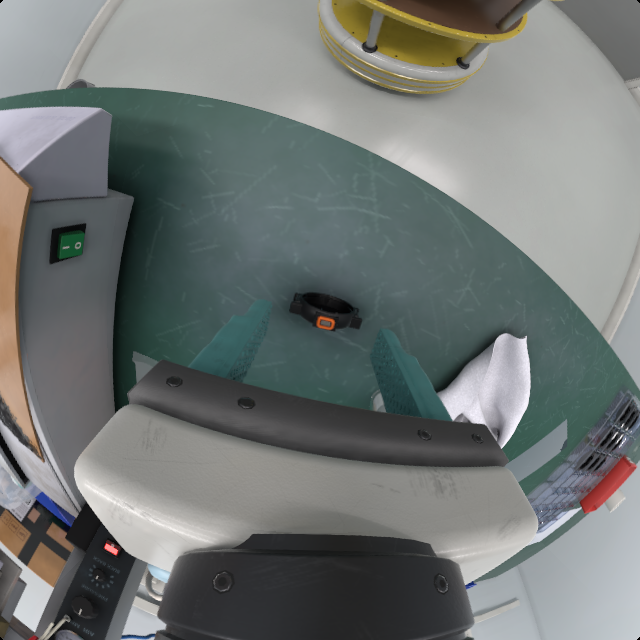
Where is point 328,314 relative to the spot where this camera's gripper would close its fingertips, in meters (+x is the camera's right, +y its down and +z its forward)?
(0.004, -0.011, -0.006)

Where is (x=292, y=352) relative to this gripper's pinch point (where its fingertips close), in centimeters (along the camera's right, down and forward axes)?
(-2.6, 2.2, 5.4)

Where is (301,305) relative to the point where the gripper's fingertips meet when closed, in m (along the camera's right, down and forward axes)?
(-0.015, -0.017, 0.002)

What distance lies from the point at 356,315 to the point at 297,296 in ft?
0.149

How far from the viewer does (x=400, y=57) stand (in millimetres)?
505

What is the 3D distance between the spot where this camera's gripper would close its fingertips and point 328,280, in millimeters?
49

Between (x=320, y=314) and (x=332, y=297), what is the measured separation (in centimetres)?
4.3

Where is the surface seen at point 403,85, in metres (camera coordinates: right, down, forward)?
(0.268, -0.753, 0.613)

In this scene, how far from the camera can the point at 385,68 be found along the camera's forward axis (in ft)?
1.775

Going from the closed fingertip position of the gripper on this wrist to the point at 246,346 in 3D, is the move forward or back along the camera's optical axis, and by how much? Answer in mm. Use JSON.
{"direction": "back", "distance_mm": 66}

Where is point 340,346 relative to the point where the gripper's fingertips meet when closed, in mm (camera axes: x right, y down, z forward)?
(16, 16, 51)

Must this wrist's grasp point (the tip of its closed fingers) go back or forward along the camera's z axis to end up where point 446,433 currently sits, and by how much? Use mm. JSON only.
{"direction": "back", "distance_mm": 114}

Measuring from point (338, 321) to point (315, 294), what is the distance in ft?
0.135

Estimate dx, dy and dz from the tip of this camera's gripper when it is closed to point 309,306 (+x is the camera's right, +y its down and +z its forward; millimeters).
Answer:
(-9, -16, -3)

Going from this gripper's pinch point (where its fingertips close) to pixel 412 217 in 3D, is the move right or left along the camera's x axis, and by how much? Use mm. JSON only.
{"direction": "right", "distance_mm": 70}

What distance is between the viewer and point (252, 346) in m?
0.135

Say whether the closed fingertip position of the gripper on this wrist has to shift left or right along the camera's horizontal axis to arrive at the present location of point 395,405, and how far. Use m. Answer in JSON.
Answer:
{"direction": "right", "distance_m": 0.034}

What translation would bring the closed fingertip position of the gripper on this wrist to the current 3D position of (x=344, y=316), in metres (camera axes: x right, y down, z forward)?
(0.015, -0.010, -0.002)

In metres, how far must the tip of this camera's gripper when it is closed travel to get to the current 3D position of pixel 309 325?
0.045

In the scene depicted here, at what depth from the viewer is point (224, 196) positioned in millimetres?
191
